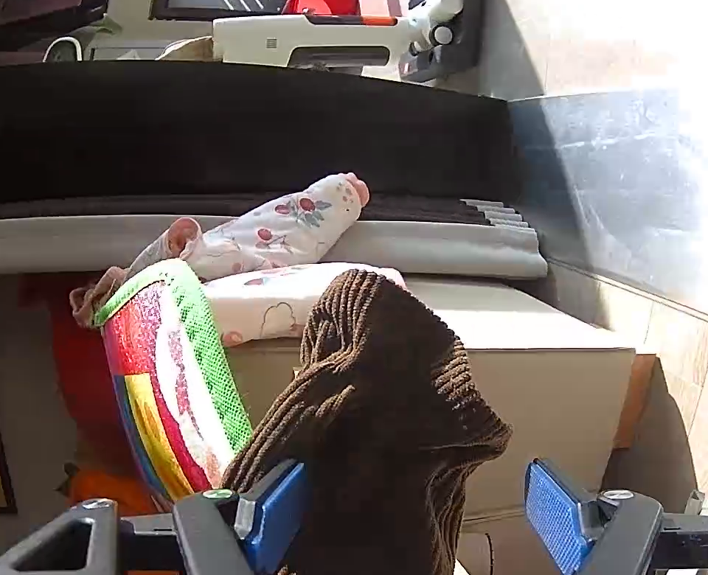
1. How far does the white cherry-print garment near (267, 229) lie from the point of view of this shot?
[1] 79.1 centimeters
[2] 170.7 centimeters
1
2. Camera-wise, the surface at (635, 236) or the surface at (481, 208), which is closer?
[1] the surface at (635, 236)
[2] the surface at (481, 208)
1
3. please estimate depth for the surface at (661, 158)
[1] 50.1 centimeters
[2] 166.6 centimeters
[3] 111.6 centimeters
[4] 74.7 centimeters
4
